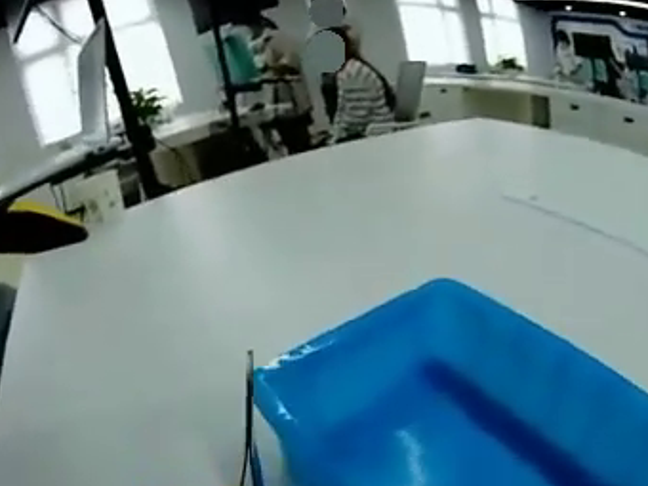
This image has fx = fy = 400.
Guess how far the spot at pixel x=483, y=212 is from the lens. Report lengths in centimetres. approx. 43 centimetres
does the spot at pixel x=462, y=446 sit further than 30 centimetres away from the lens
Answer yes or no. no
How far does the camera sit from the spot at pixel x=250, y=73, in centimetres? approx. 172 centimetres
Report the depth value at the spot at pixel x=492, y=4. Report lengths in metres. approx. 5.43 metres
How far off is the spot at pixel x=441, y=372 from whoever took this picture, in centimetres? approx. 21 centimetres
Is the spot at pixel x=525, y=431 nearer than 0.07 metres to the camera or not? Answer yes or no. no
